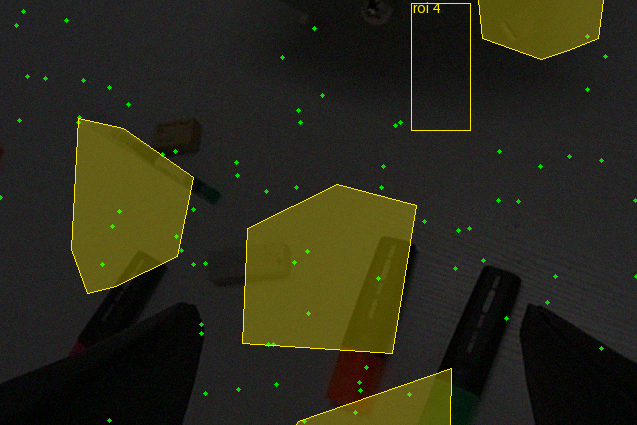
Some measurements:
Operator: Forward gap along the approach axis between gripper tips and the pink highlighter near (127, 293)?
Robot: 15.2 cm.
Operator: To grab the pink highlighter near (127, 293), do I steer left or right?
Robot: Left.
